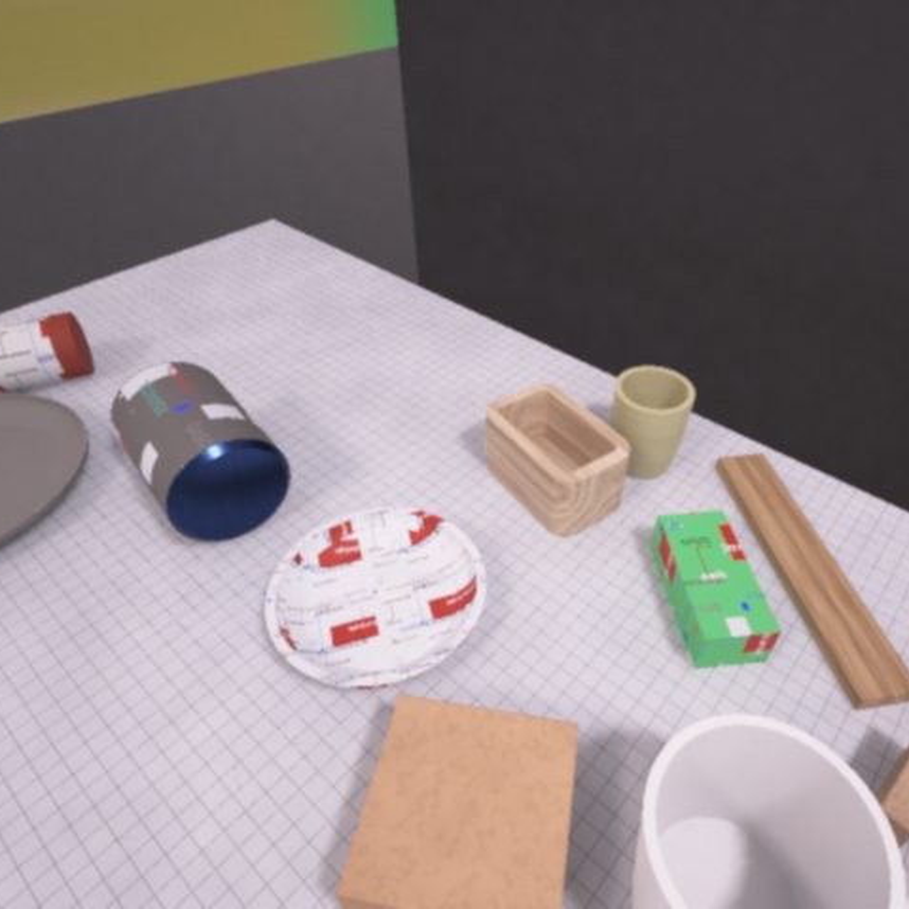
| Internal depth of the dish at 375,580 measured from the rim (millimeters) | 16 |
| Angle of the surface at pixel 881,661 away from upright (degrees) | 90 |
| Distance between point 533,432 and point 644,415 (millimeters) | 91 |
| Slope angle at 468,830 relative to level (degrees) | 0 |
